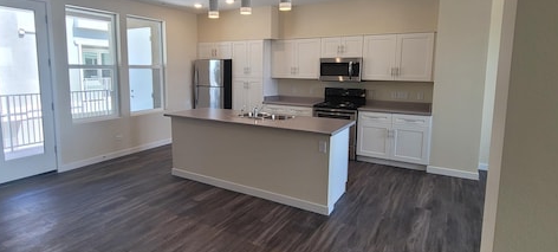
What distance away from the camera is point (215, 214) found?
337 centimetres

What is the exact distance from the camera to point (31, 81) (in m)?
4.06

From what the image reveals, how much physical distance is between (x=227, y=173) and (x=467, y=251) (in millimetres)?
2552

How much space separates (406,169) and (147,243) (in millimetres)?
3854

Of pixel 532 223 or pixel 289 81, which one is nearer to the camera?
pixel 532 223

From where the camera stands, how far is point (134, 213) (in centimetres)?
331

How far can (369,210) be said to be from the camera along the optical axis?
3.61 meters

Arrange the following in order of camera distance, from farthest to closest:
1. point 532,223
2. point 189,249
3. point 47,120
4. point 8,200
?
point 47,120, point 8,200, point 189,249, point 532,223

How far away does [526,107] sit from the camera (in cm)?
147

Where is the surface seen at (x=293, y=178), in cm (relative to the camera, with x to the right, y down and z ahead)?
(15, 56, 359)

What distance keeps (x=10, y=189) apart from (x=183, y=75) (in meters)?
3.53

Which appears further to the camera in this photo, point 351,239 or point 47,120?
point 47,120

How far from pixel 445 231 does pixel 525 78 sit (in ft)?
7.12

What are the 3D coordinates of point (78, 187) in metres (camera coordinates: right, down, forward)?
(-2.57, 0.78, 3.96)

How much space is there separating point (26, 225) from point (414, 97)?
213 inches

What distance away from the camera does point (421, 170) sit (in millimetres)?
5034

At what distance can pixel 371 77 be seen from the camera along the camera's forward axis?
5386mm

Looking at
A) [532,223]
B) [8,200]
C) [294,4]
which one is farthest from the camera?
[294,4]

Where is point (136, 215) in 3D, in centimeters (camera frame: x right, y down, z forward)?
(-148, 92, 326)

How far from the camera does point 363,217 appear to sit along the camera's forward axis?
3.44m

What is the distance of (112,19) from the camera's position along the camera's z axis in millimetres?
5044

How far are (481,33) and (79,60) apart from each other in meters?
5.71

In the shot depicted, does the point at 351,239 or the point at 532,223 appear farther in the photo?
the point at 351,239
